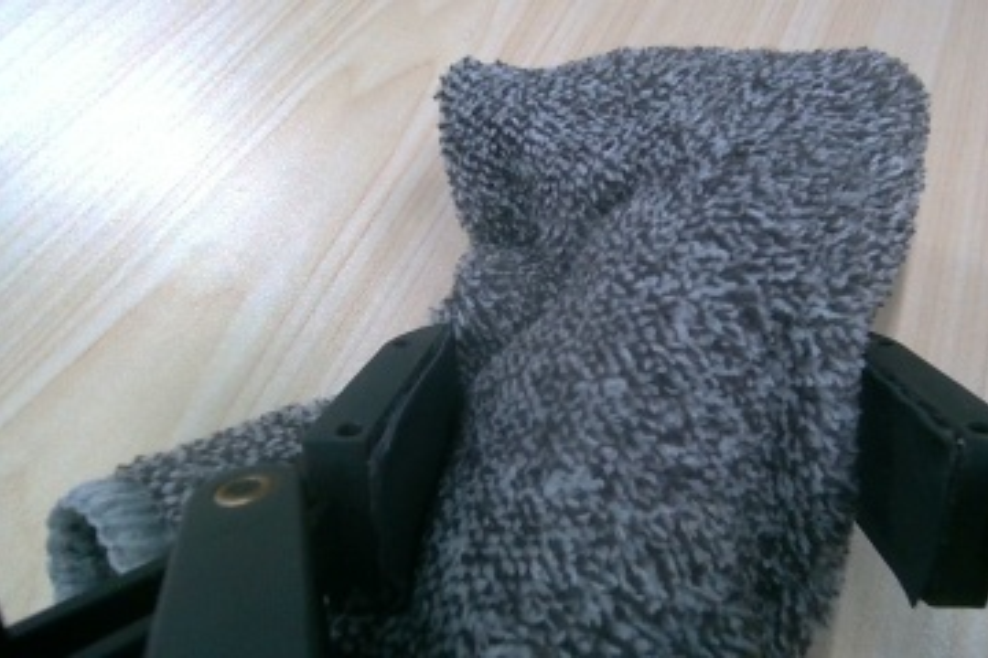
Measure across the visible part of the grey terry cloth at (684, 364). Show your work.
Physical size ≈ 6.5 cm
Endpoints: (438, 316), (855, 398)
Size in the image = √((855 − 438)² + (398 − 316)²) = 425 px
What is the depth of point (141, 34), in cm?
18.1
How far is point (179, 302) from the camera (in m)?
0.136
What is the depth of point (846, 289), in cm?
7.6
